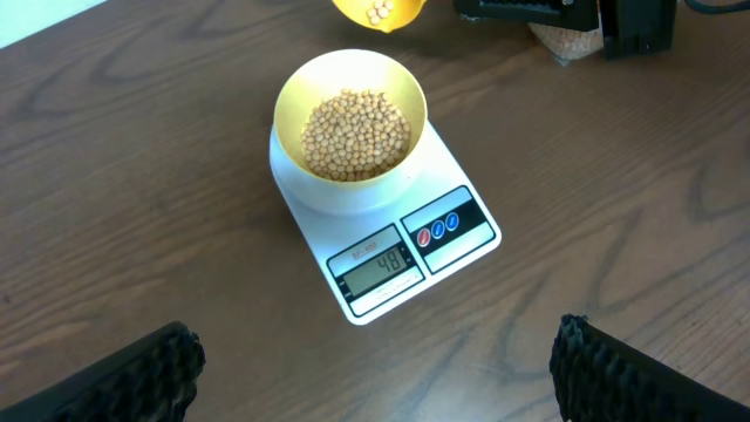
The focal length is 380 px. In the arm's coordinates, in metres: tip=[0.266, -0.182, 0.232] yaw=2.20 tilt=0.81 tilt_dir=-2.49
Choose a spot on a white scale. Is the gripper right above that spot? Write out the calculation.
White scale: at (389, 250)
Going straight down, the gripper lands at: (381, 348)
Offset right in the picture ≈ 0.007 m
Offset up in the picture ≈ 0.079 m
Picture right, in the arm's axes = (cos(yaw), sin(yaw)) = (cos(2.20), sin(2.20)) = (-0.589, 0.808)
Picture up, in the arm's axes = (-sin(yaw), cos(yaw)) = (-0.808, -0.589)
Move = offset right × picture right + offset up × picture up = 0.007 × (-0.589, 0.808) + 0.079 × (-0.808, -0.589) = (-0.068, -0.041) m
Goal = tip + move = (0.266, -0.182) + (-0.068, -0.041) = (0.198, -0.223) m
Distance to move = √((-0.068)² + (-0.041)²) = 0.079 m
Lined up (within 0.02 m)? 0.079 ≥ 0.02, so no
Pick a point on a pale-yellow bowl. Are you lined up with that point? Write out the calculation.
Pale-yellow bowl: at (358, 69)
Going straight down, the gripper lands at: (381, 348)
Offset right in the picture ≈ -0.020 m
Offset up in the picture ≈ 0.225 m
Picture right, in the arm's axes = (cos(yaw), sin(yaw)) = (cos(2.20), sin(2.20)) = (-0.589, 0.808)
Picture up, in the arm's axes = (-sin(yaw), cos(yaw)) = (-0.808, -0.589)
Move = offset right × picture right + offset up × picture up = -0.020 × (-0.589, 0.808) + 0.225 × (-0.808, -0.589) = (-0.170, -0.149) m
Goal = tip + move = (0.266, -0.182) + (-0.170, -0.149) = (0.096, -0.331) m
Distance to move = √((-0.170)² + (-0.149)²) = 0.226 m
Lined up (within 0.02 m)? 0.226 ≥ 0.02, so no
